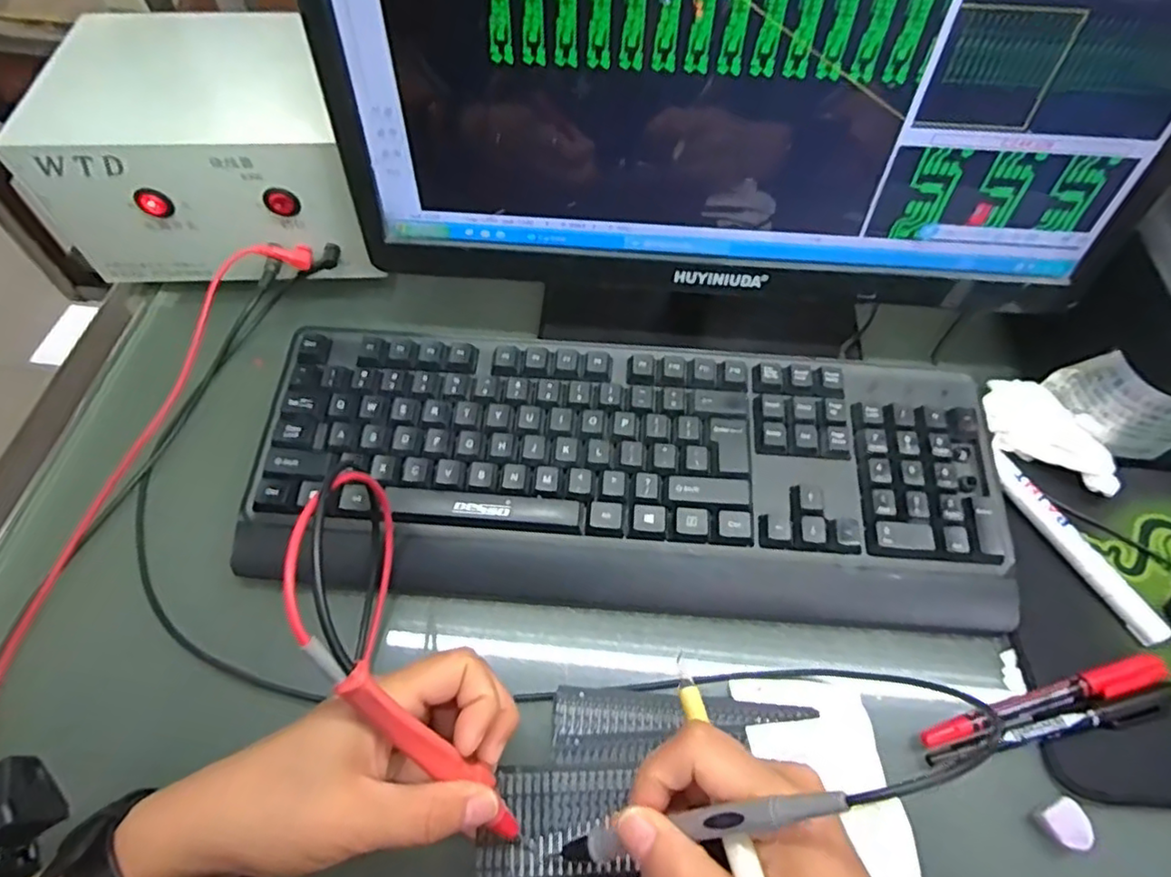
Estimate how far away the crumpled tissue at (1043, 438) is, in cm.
41.2
